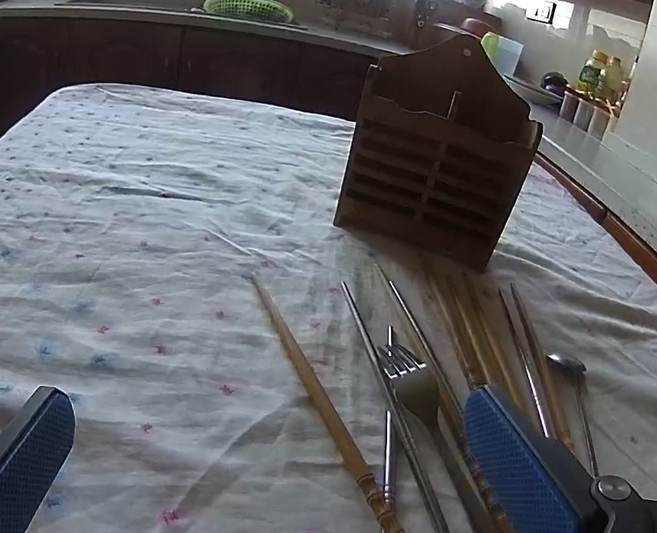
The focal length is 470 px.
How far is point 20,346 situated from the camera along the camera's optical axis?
0.740ft

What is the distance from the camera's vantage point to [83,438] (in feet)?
0.640

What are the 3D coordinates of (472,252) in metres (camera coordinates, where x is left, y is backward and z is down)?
(-0.134, -0.429, -0.012)

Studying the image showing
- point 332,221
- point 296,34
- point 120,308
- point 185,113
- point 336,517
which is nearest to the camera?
point 336,517

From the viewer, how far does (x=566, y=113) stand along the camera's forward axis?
1.263m

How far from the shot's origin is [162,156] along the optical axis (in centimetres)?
47.7

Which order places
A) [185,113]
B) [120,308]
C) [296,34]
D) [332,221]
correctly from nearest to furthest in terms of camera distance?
[120,308], [332,221], [185,113], [296,34]

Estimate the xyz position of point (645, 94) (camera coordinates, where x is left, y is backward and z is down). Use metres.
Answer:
(-0.795, -0.929, -0.405)

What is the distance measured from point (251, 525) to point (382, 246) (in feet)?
0.926

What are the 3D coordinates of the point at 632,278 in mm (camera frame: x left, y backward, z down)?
(-379, -506, 17)

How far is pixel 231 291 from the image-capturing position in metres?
0.320

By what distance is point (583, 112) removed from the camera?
1201 mm

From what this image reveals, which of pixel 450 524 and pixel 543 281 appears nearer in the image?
pixel 450 524

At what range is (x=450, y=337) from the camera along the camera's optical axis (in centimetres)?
33.8

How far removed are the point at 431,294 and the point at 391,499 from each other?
0.195 m

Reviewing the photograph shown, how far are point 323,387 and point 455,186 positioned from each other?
0.223 m

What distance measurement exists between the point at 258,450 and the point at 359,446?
5.4 cm

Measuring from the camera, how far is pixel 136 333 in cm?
26.3

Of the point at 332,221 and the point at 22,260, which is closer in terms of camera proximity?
the point at 22,260

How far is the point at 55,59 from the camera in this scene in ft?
4.094

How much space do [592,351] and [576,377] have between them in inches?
2.17

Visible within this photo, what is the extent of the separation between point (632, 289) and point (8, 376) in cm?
59.8

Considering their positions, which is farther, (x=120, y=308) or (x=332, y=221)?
(x=332, y=221)
